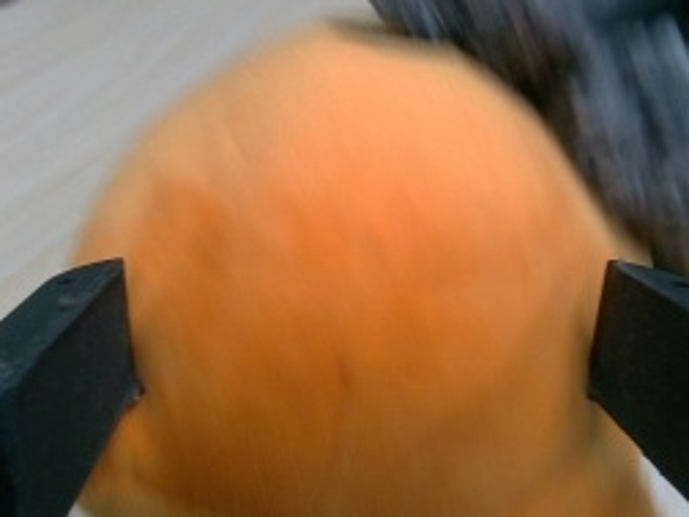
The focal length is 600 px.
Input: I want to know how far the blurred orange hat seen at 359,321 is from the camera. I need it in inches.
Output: 3.5 inches
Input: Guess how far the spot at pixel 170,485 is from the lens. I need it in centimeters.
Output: 9.2 centimeters
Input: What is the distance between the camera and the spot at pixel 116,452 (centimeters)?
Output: 9.3 centimeters
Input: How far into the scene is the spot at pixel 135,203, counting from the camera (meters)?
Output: 0.101 meters
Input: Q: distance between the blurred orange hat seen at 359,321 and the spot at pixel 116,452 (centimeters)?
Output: 4.4 centimeters
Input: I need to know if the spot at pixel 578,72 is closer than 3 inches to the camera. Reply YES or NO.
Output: NO
